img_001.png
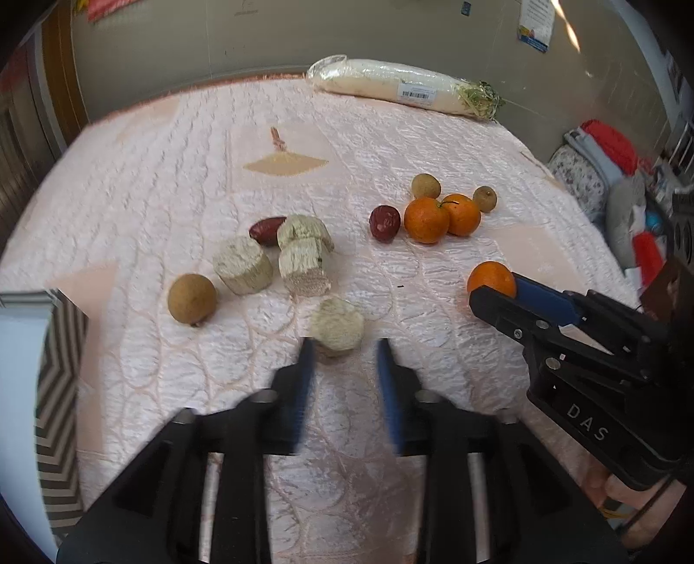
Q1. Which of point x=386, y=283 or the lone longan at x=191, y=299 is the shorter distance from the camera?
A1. the lone longan at x=191, y=299

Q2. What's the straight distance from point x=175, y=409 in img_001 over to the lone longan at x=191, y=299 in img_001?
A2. roughly 59 millimetres

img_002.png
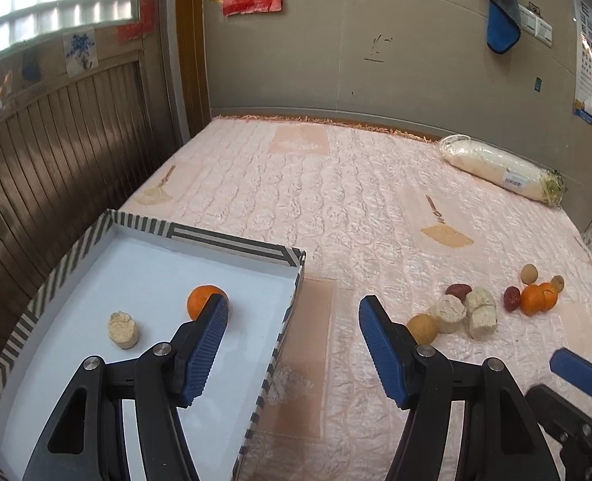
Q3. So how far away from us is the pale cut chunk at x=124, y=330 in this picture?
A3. roughly 158 millimetres

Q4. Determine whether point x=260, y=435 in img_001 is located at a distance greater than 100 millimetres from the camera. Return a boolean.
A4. false

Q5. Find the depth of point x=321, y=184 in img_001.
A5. roughly 210 millimetres

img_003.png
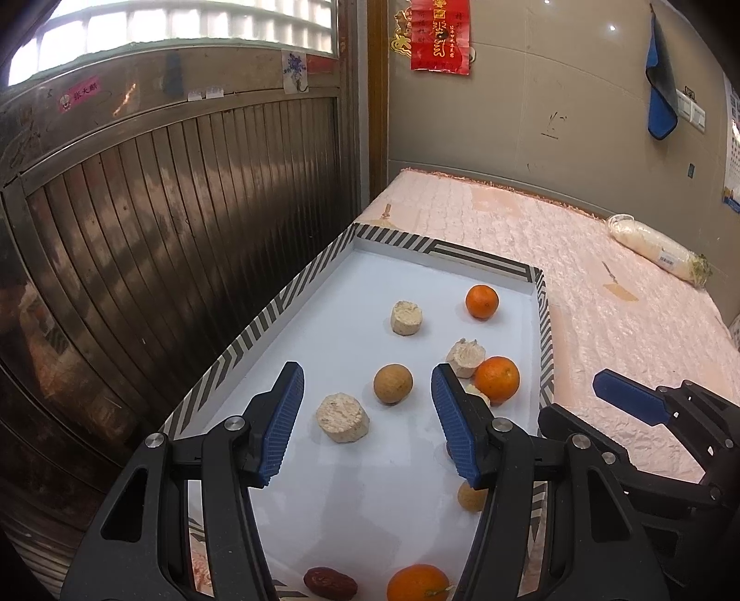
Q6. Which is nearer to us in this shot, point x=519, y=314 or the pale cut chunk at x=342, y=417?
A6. the pale cut chunk at x=342, y=417

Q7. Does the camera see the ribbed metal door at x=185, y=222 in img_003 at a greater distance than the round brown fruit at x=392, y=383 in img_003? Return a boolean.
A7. true

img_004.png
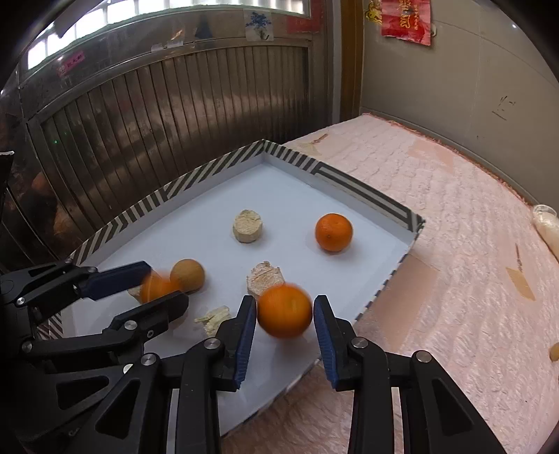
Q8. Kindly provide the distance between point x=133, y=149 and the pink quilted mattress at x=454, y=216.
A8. roughly 493 millimetres

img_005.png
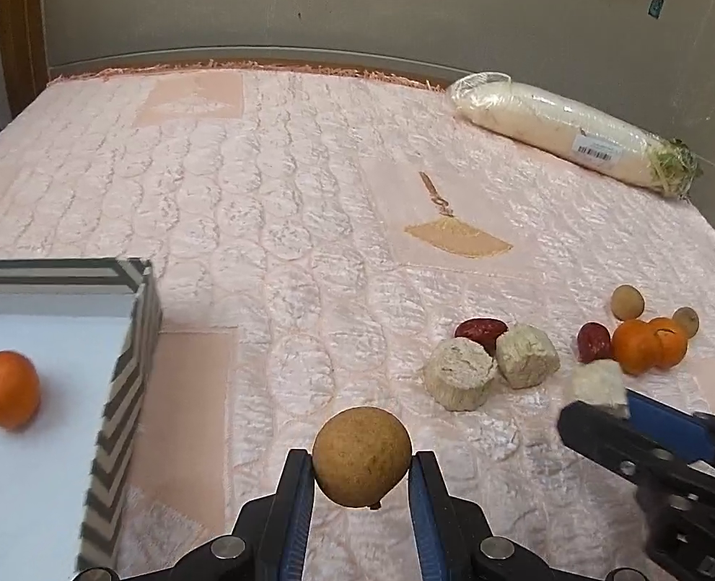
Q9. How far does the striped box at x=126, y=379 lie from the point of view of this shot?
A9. roughly 142 millimetres

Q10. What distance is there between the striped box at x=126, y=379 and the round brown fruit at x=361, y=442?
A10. roughly 92 millimetres

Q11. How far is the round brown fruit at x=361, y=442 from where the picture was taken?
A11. roughly 108 millimetres

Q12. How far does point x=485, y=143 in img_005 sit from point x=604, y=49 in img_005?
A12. roughly 500 millimetres

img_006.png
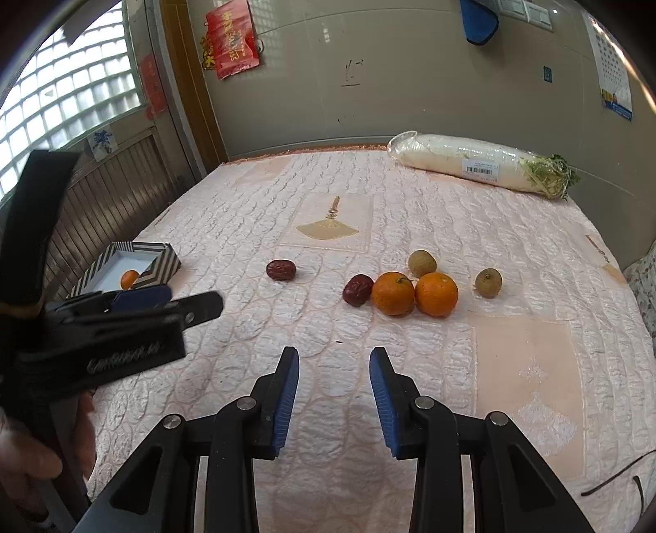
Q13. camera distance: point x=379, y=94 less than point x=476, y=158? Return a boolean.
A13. false

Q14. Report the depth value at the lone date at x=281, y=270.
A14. roughly 232 millimetres

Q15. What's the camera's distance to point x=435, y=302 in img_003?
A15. roughly 276 millimetres

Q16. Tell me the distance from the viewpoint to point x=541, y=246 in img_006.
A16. roughly 215 millimetres

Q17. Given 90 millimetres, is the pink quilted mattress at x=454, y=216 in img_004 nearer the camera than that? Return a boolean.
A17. false

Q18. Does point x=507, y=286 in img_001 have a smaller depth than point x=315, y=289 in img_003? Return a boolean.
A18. true

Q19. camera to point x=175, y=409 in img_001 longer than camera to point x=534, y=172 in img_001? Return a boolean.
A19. false

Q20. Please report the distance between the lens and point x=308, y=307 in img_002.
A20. roughly 202 millimetres

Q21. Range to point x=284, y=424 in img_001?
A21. roughly 70 millimetres

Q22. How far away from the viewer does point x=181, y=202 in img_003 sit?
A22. roughly 264 millimetres

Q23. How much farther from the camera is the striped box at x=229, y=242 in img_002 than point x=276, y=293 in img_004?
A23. 103 millimetres

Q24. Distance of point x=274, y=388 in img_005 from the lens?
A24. roughly 185 millimetres

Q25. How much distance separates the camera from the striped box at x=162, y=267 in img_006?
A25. roughly 260 millimetres

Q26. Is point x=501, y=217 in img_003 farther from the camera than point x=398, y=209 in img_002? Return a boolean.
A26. true

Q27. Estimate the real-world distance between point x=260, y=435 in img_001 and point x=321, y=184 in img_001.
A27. roughly 192 millimetres

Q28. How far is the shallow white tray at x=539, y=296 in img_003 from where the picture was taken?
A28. roughly 251 millimetres

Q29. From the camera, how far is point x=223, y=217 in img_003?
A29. roughly 339 millimetres

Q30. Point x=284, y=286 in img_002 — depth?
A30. roughly 214 millimetres

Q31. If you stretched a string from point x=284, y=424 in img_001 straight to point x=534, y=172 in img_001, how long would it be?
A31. roughly 434 millimetres

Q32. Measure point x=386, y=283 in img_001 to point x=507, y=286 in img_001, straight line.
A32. roughly 75 millimetres

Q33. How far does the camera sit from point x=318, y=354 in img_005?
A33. roughly 201 millimetres

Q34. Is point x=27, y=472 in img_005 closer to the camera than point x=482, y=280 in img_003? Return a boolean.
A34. true

